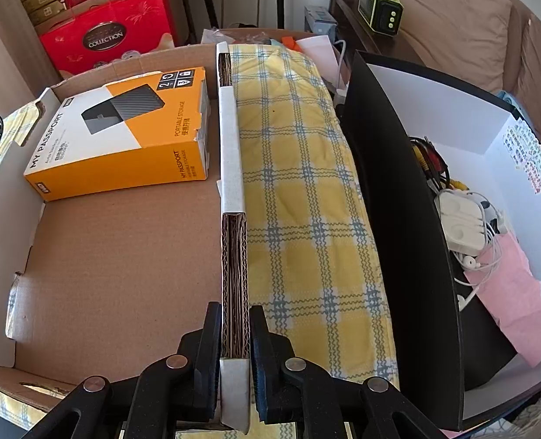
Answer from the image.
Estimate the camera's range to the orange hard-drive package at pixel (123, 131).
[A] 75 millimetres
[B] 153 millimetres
[B] 153 millimetres
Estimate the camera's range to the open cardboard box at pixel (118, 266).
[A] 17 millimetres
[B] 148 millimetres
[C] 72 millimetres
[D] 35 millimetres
[B] 148 millimetres
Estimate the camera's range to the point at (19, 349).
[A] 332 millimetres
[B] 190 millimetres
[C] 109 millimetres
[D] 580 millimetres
[C] 109 millimetres
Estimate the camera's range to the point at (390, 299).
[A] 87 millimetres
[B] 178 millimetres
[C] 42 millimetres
[B] 178 millimetres
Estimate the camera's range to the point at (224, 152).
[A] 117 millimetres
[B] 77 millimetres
[A] 117 millimetres
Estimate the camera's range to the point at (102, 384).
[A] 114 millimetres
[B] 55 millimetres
[B] 55 millimetres
